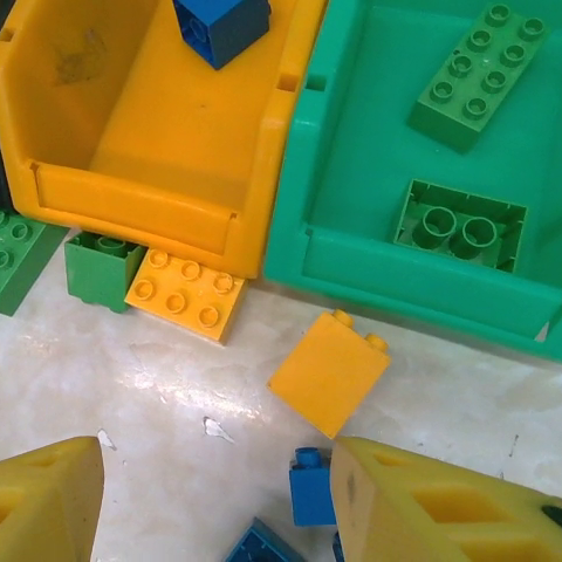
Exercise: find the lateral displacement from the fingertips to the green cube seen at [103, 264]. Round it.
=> 0.05 metres left
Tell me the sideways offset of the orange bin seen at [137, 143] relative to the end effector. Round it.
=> 0.04 metres left
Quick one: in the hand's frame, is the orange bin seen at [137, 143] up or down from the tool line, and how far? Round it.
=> 0.03 metres up
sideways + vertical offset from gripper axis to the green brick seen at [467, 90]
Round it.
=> 0.12 metres right, then 0.06 metres up
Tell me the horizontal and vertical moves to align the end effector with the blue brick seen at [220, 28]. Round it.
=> 0.00 metres right, then 0.09 metres up
